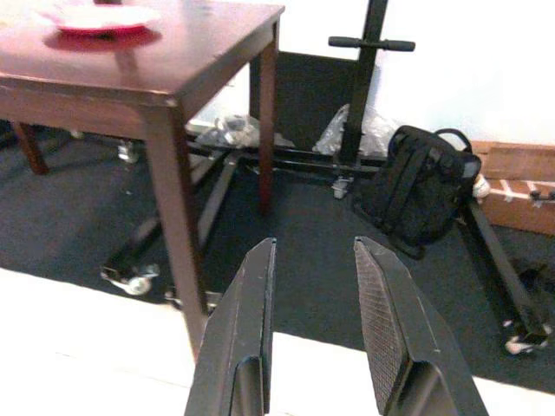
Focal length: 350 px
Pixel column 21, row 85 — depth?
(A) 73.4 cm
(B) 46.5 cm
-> (B)
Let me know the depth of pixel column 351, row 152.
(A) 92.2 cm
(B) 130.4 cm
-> (B)
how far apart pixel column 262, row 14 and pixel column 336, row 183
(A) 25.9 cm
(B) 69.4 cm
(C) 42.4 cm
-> (B)
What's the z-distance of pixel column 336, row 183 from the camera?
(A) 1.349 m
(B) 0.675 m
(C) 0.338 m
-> (A)
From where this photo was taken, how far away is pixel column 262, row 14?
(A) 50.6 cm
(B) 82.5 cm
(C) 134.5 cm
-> (B)
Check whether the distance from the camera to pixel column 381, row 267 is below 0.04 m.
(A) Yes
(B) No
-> (B)
